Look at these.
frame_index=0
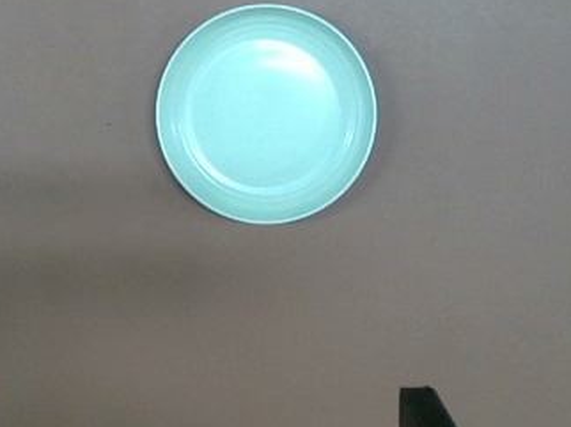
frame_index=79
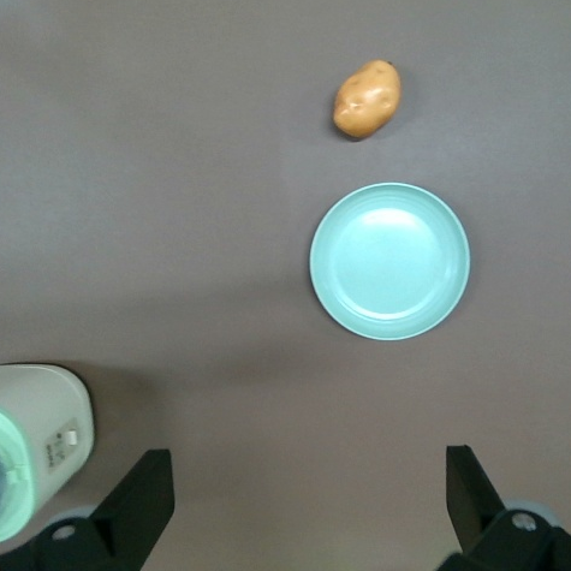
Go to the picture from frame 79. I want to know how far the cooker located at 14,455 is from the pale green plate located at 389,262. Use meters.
0.463 meters
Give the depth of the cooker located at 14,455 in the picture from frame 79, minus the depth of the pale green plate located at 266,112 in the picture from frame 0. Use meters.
-0.153 meters
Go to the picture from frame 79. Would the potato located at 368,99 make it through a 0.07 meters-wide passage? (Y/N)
N
